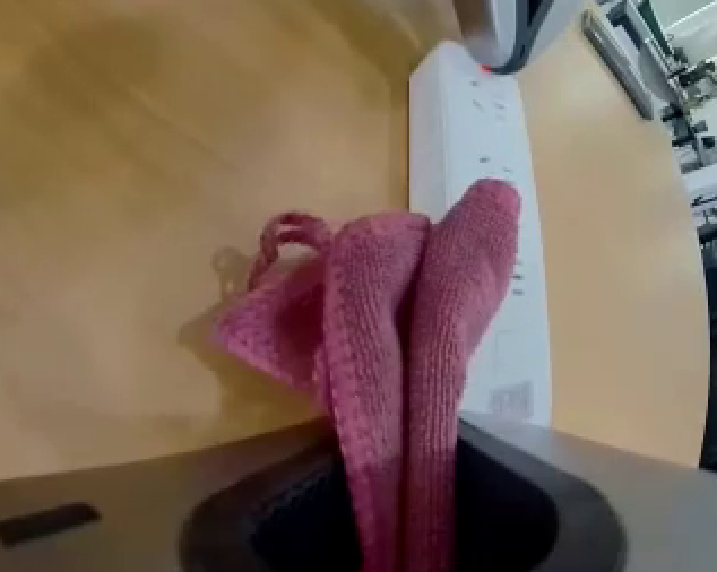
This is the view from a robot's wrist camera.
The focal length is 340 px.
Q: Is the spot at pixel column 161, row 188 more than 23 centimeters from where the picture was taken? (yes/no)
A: No
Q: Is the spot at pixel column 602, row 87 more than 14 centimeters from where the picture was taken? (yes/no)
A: Yes
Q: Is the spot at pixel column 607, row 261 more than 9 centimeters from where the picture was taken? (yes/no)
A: Yes
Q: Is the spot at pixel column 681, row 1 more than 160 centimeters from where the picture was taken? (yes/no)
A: Yes
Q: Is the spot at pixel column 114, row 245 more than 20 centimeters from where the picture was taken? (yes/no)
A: No
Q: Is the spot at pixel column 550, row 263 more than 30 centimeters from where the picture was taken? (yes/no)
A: No
